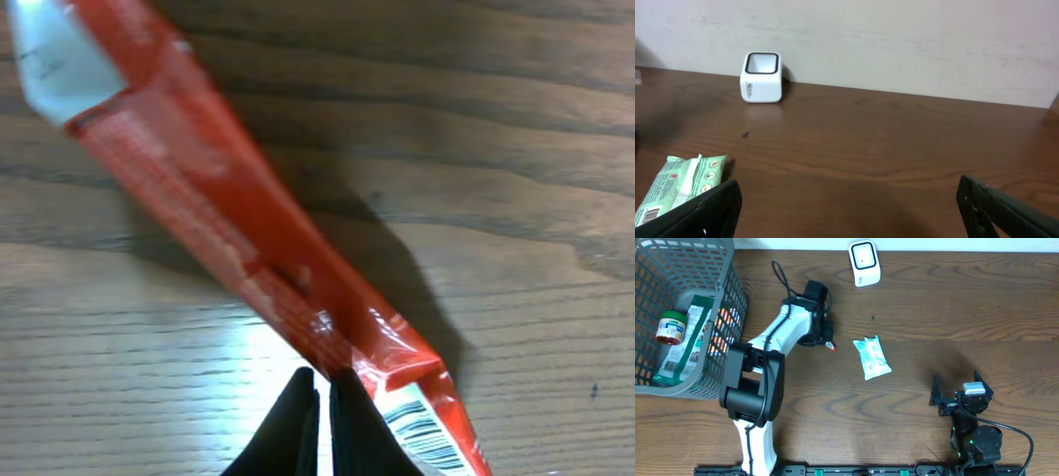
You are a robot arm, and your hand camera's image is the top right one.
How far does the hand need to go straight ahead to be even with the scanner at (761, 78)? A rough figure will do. 15 in
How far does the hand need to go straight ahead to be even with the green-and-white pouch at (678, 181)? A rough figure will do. 5 in
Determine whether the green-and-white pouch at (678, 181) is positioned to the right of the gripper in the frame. no
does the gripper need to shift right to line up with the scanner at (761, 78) no
